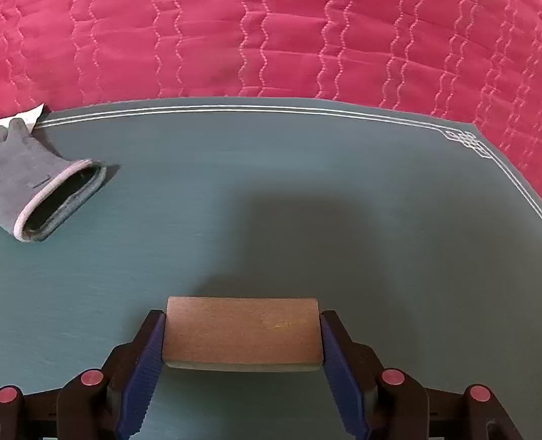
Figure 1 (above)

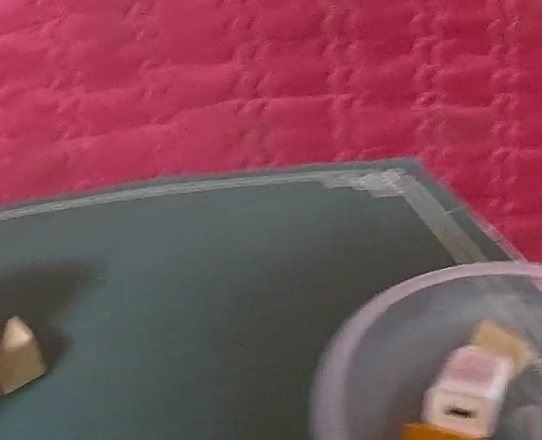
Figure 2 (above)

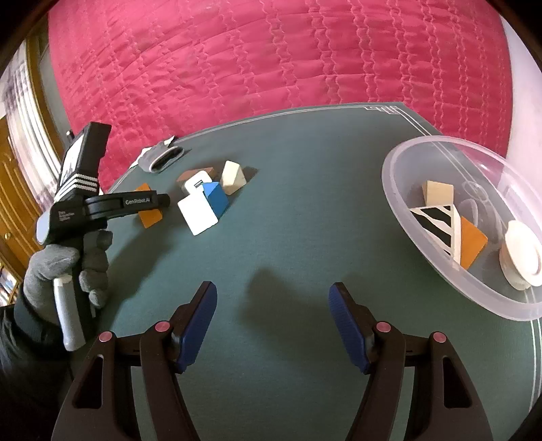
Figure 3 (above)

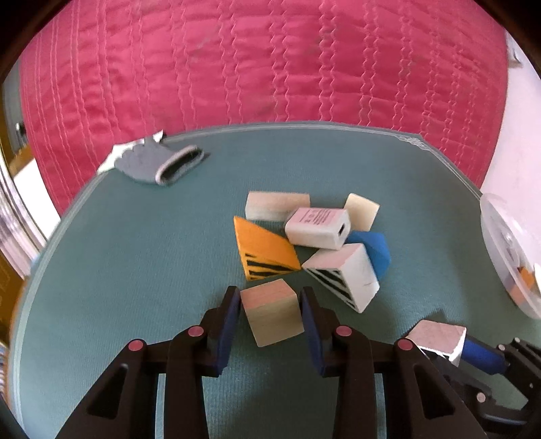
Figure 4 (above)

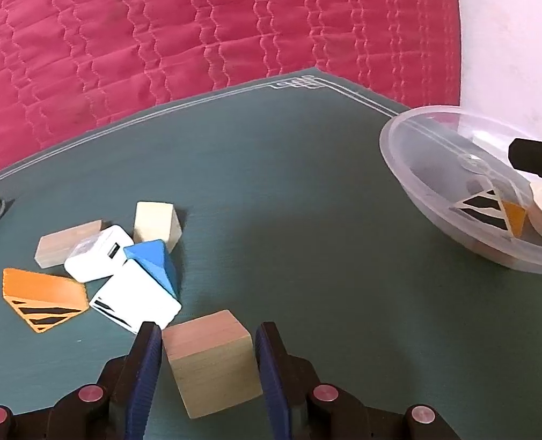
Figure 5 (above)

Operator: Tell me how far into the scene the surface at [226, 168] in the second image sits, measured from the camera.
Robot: Approximately 56.9cm.
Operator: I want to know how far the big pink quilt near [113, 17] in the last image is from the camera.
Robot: Approximately 38.5cm.
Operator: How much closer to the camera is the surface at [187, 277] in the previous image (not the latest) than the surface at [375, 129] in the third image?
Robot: 13.6cm.
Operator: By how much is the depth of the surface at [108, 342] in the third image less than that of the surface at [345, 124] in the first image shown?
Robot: 28.7cm.
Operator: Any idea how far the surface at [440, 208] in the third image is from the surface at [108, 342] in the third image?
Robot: Approximately 18.6cm.
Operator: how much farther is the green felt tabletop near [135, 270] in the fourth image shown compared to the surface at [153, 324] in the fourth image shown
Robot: Approximately 3.2cm.
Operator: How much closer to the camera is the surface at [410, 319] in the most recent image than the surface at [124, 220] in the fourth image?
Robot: 3.8cm.
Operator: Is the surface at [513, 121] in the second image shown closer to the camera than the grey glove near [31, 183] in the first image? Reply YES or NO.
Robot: NO.
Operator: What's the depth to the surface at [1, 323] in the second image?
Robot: Approximately 31.1cm.
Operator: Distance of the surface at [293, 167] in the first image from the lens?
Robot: Approximately 26.3cm.
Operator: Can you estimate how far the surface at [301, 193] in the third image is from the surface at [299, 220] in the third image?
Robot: Approximately 4.1cm.
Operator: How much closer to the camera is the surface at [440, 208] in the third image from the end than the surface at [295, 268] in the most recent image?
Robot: 10.4cm.
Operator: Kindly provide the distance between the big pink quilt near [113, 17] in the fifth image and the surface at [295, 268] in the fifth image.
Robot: Approximately 44.9cm.
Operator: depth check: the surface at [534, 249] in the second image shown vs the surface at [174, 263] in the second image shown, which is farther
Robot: The surface at [534, 249] in the second image shown.
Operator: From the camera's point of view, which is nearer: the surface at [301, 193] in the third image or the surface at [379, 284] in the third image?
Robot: The surface at [379, 284] in the third image.
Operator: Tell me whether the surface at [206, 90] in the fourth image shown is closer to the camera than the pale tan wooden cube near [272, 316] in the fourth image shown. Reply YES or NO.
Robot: NO.
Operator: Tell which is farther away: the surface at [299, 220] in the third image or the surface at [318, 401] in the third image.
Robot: The surface at [299, 220] in the third image.
